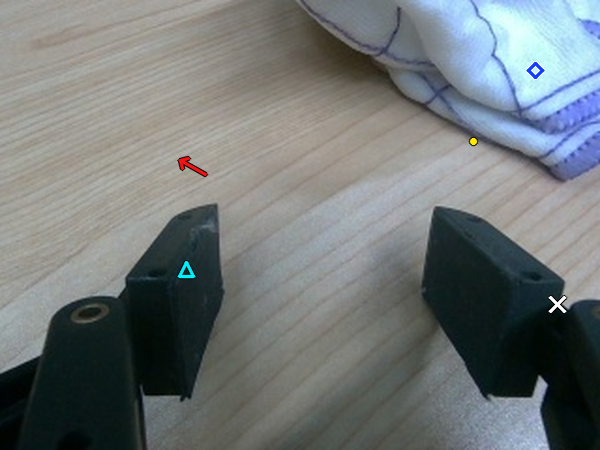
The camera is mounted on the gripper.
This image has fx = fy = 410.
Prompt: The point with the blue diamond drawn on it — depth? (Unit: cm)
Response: I'd estimate 12.3 cm.

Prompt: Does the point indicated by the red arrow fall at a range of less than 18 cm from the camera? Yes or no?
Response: Yes.

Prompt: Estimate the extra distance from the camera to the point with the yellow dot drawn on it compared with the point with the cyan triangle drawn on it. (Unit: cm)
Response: By about 6.4 cm.

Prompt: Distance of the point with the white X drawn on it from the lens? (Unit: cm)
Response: Depth: 6.7 cm.

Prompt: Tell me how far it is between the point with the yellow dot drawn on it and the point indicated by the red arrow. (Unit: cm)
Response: Roughly 9.4 cm in a straight line.

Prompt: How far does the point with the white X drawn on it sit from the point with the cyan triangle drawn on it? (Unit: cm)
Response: Around 6.2 cm.

